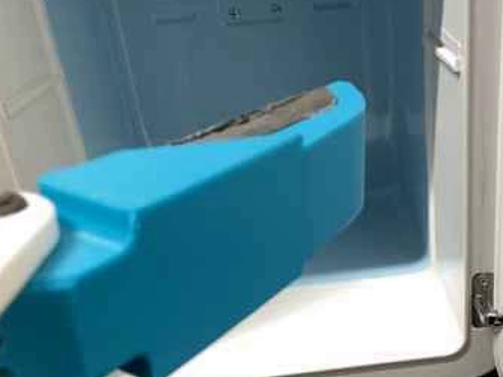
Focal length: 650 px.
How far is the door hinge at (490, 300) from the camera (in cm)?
33.1
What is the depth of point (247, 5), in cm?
45.5
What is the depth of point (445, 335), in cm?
37.3
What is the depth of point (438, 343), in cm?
37.1
